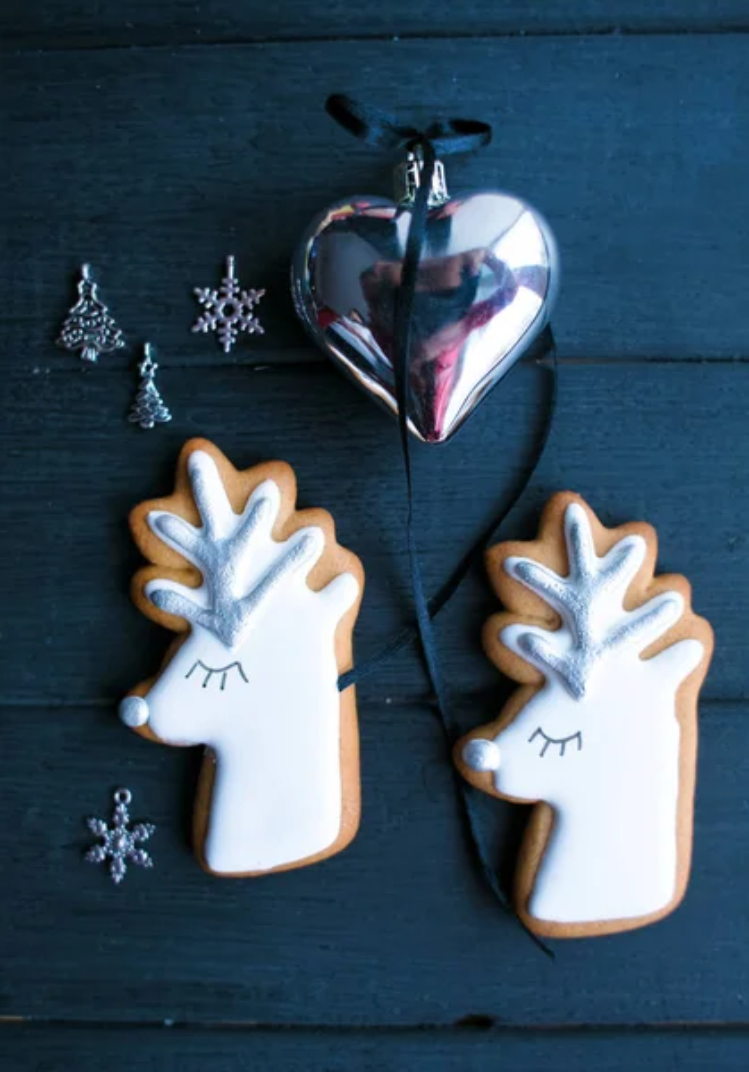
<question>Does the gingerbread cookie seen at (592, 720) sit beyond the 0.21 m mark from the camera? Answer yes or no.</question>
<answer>Yes.</answer>
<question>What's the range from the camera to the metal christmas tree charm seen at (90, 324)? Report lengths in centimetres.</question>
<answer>About 34.6 cm from the camera.</answer>
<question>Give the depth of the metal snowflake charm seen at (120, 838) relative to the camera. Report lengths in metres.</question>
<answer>That's 0.344 m.</answer>
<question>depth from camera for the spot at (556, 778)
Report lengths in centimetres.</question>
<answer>33.1 cm.</answer>
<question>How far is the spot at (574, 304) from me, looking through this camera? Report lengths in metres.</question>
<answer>0.346 m.</answer>
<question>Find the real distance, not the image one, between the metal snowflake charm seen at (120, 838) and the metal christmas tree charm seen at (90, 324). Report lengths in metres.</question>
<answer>About 0.118 m, straight-line.</answer>
